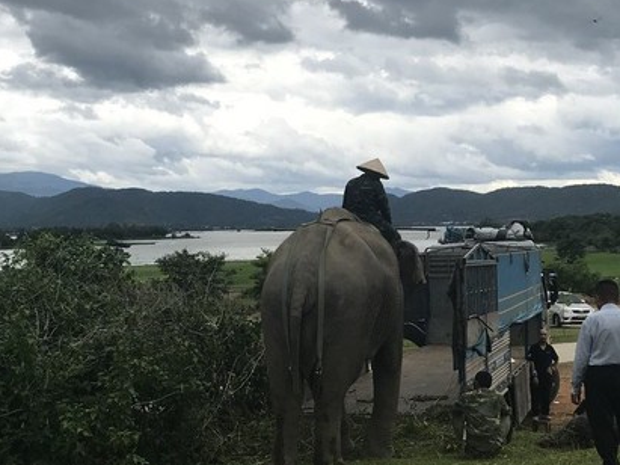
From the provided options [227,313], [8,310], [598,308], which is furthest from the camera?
[227,313]

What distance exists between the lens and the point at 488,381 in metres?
10.4

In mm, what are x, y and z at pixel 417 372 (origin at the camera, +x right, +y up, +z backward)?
(1879, -2448, -15994)

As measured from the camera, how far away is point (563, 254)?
197 ft

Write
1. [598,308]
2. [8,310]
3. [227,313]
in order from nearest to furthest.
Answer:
[598,308]
[8,310]
[227,313]

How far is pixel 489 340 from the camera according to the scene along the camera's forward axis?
1128cm

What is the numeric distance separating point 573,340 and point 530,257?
1505 centimetres

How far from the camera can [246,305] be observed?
1305cm

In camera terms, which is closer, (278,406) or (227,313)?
(278,406)

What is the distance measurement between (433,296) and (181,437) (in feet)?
13.4

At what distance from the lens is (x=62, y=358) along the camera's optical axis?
9.59 m

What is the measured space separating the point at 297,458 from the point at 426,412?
3286 millimetres

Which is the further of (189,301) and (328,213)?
(189,301)

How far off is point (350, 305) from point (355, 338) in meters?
0.35

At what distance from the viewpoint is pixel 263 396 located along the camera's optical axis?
12082 millimetres

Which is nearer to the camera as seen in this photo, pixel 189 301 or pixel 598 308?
pixel 598 308

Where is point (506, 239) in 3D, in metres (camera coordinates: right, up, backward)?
(3.40, -0.12, -15.78)

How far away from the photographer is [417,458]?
34.5ft

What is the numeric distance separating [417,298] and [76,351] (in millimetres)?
4863

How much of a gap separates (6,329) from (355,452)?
14.0ft

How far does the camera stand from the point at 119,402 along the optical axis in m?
9.29

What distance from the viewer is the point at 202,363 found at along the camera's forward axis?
11.6 meters

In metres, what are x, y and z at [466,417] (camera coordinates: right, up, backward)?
(1.75, -2.06, -10.13)
